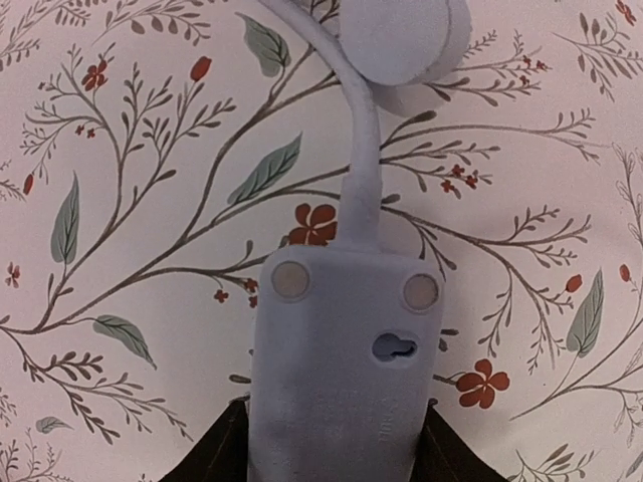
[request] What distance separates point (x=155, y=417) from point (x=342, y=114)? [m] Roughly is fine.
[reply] I'd say 0.12 metres.
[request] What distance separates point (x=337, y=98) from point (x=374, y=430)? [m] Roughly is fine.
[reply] I'd say 0.10 metres.
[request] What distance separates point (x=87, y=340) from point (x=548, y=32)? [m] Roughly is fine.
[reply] I'd say 0.22 metres.
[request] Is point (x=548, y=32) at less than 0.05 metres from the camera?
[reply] no
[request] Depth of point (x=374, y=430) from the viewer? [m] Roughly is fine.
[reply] Looks like 0.08 metres.
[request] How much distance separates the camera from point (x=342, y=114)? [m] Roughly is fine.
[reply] Close to 0.10 metres.
